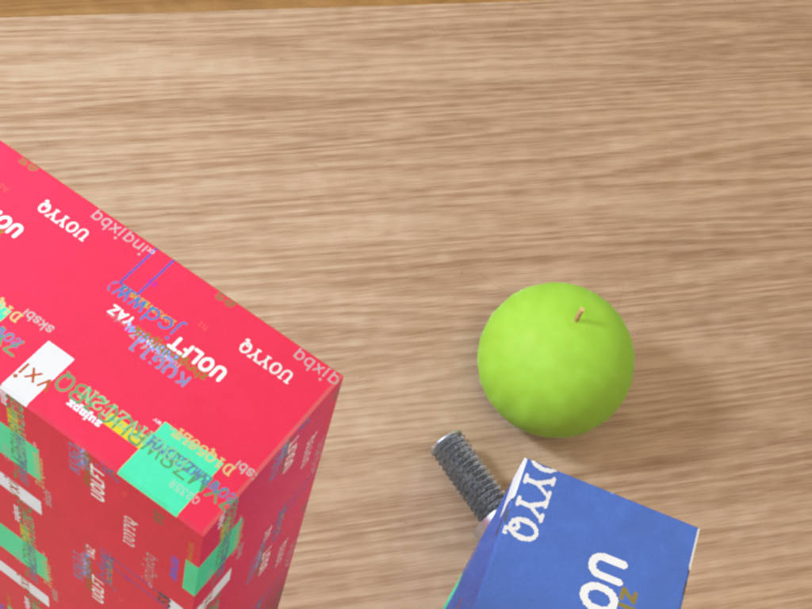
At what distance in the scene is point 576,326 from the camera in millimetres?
674

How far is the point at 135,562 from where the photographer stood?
34.1 cm

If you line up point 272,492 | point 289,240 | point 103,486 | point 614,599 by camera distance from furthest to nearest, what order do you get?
point 289,240 > point 614,599 > point 272,492 > point 103,486

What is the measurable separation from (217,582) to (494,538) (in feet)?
0.390

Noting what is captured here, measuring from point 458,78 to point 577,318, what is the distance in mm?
248

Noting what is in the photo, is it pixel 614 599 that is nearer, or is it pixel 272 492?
pixel 272 492

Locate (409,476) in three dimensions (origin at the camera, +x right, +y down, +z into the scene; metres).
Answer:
(0.002, 0.089, 0.695)

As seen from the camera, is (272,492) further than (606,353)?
No

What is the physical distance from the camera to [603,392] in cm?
67.5

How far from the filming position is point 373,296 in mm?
754

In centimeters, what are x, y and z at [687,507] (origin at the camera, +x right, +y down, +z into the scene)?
(14.9, 10.8, 71.5)

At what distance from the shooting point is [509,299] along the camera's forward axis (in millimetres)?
701

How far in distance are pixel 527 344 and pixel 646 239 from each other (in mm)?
177

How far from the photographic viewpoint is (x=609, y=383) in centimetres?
67.5

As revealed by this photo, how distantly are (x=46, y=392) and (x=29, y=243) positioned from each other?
0.143 ft

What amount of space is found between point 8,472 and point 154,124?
47.1 centimetres

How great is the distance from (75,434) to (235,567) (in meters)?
0.066

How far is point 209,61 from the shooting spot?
2.727 ft

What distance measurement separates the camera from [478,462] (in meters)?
0.682

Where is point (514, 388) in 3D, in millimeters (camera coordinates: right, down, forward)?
(54, 42, 677)

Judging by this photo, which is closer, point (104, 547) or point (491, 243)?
point (104, 547)

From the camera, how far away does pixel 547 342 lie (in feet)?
2.198

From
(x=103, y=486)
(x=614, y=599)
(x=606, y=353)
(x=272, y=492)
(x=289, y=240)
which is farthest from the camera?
(x=289, y=240)
